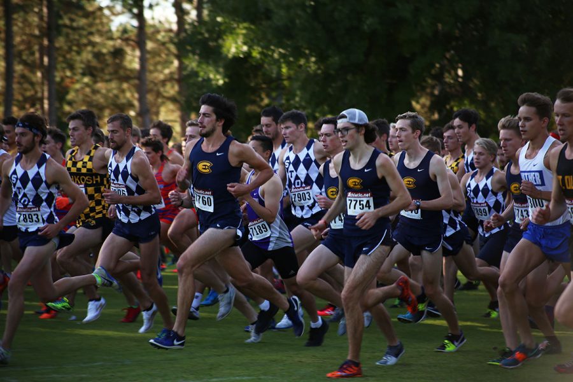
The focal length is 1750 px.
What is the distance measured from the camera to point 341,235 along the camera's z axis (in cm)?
1574

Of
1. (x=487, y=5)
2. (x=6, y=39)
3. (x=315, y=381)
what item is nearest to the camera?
(x=315, y=381)

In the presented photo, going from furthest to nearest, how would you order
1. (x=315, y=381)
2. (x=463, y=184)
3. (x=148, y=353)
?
(x=463, y=184), (x=148, y=353), (x=315, y=381)

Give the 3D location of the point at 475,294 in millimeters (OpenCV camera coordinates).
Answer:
(2851, 1557, 26328)

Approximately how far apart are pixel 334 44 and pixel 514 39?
5285 mm

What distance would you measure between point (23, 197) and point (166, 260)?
72.1 ft

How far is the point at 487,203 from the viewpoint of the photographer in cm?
2119

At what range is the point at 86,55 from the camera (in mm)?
77062

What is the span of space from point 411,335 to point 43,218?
15.1ft

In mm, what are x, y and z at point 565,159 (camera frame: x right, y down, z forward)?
(2153, -243, 13492)

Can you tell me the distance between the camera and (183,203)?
17172 millimetres

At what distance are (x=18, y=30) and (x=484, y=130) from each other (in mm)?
29118

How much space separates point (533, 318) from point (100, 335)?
4827 mm

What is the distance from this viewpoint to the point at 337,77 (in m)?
47.5

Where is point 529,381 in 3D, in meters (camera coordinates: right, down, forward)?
(1.89, 1.48, 13.62)

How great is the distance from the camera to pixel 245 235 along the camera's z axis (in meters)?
16.3

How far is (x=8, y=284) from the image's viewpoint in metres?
15.0

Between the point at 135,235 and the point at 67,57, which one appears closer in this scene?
the point at 135,235

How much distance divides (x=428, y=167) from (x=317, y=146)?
167 inches

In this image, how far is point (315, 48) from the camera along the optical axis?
150ft

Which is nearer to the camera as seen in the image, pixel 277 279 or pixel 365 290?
pixel 365 290

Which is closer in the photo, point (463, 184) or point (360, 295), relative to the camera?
point (360, 295)

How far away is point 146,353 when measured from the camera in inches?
629
